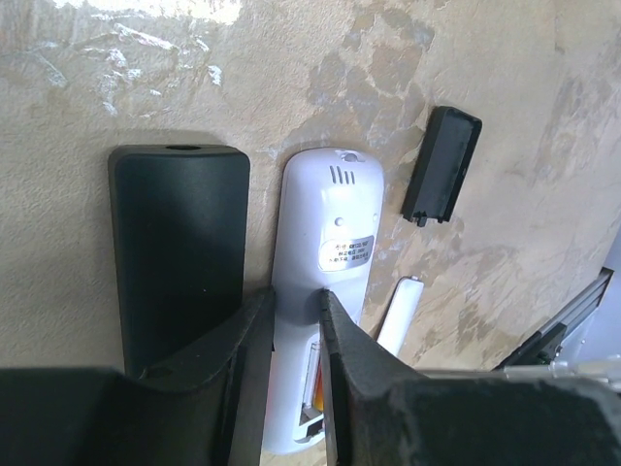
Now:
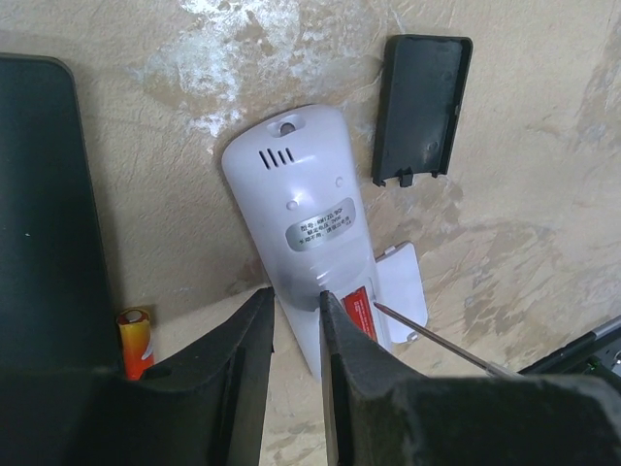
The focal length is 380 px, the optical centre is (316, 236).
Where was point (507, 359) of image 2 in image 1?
[483, 361]
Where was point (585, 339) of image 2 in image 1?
[534, 337]
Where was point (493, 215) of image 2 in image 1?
[481, 241]
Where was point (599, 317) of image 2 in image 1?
[542, 318]
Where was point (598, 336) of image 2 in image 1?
[542, 334]
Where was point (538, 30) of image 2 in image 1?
[514, 102]
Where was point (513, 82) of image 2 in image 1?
[499, 139]
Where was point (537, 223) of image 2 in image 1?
[507, 245]
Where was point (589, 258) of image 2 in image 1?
[538, 270]
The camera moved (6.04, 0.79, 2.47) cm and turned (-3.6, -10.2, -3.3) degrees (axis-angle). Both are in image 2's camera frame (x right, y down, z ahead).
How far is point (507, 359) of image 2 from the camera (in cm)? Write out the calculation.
Match in image 1: (483, 361)
Lens distortion: small
Without the rotation = (483, 361) rotated by (3.6, 10.2, 3.3) degrees = (559, 358)
Shift in x = 559 - 507 = 52 px
Pixels from centre = 559 - 316 = 243 px
Depth = (focal length · move right - pixels from centre · move ahead) / shift = (380 · 6.04 - 243 · 2.47) / 52 = (2295.2 - 600.21) / 52 = 1694.99 / 52 = 32.6 cm
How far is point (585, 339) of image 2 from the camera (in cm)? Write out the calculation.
Match in image 1: (534, 337)
Lens distortion: small
Without the rotation = (534, 337) rotated by (3.6, 10.2, 3.3) degrees = (624, 339)
Shift in x = 624 - 585 = 39 px
Pixels from centre = 624 - 316 = 308 px
Depth = (focal length · move right - pixels from centre · move ahead) / shift = (380 · 6.04 - 308 · 2.47) / 39 = (2295.2 - 760.76) / 39 = 1534.44 / 39 = 39.3 cm
